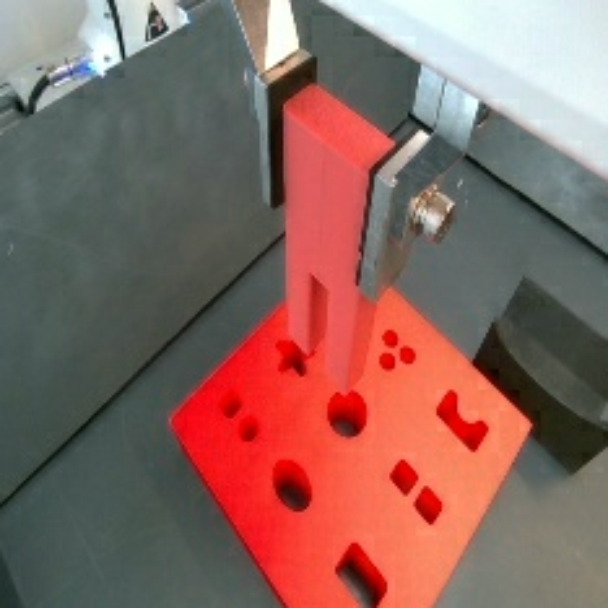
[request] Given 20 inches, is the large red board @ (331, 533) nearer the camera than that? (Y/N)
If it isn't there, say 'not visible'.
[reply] Y
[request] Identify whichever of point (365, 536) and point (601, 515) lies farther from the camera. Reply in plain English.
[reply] Point (601, 515).
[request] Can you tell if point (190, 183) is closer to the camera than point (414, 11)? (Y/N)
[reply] N
